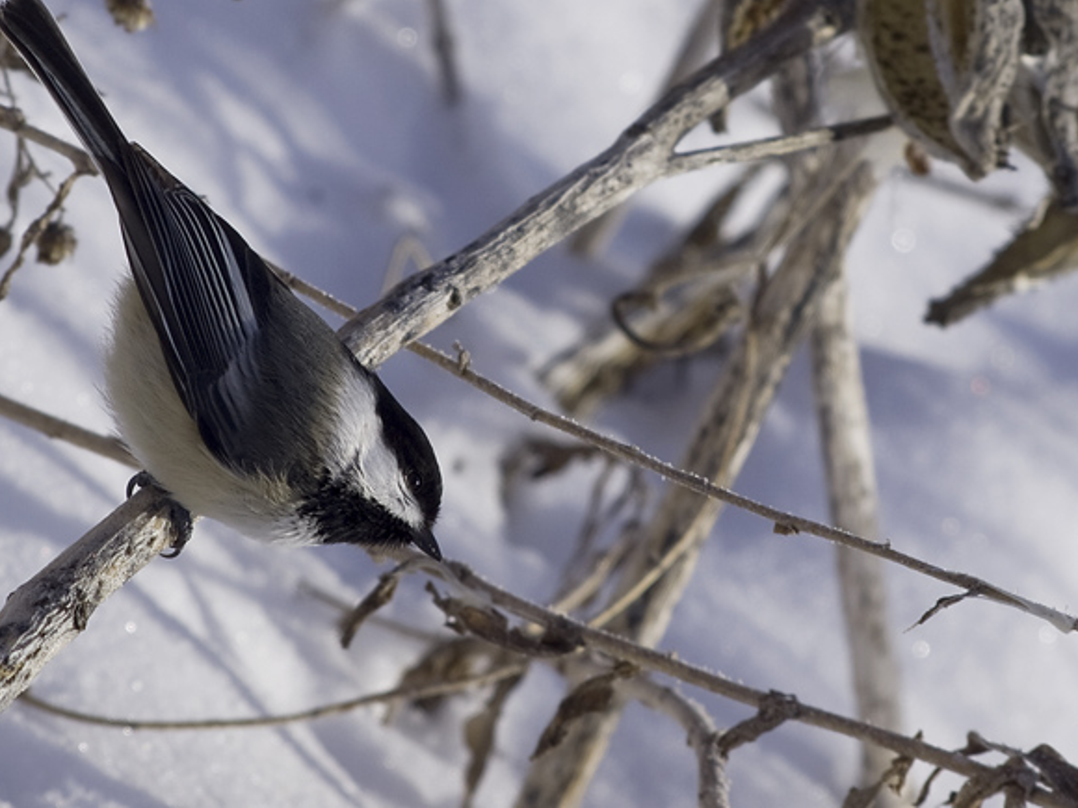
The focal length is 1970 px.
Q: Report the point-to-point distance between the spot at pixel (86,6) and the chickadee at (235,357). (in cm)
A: 12.0
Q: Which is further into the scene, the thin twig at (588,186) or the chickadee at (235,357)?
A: chickadee
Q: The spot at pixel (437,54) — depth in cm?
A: 53.0
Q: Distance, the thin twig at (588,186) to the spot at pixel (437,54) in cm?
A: 20.8
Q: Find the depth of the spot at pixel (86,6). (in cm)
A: 45.9
